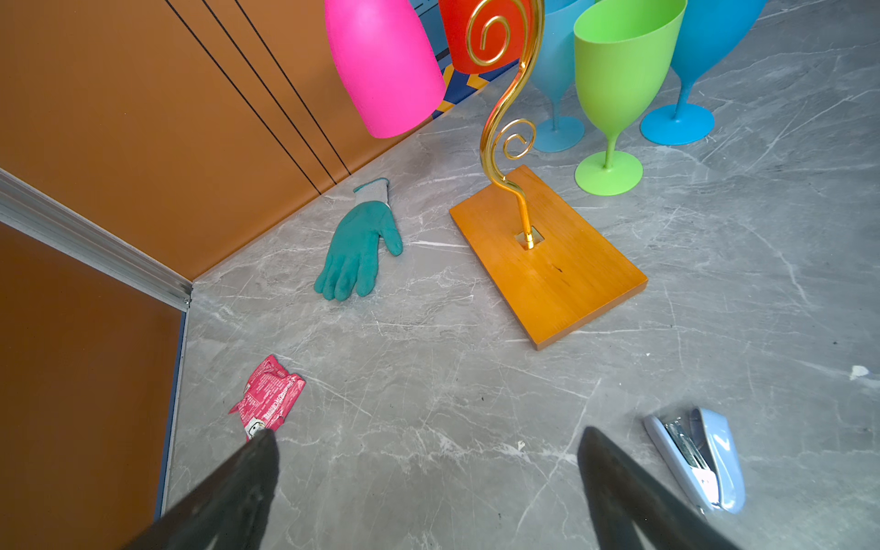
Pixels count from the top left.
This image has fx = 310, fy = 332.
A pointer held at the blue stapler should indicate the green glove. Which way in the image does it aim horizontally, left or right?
Left
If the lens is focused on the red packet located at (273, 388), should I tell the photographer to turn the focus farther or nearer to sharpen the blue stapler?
Nearer
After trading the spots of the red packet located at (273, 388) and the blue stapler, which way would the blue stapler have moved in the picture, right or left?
Left
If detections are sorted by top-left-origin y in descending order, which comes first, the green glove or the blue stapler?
The blue stapler
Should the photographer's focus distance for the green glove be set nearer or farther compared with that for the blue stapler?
Farther
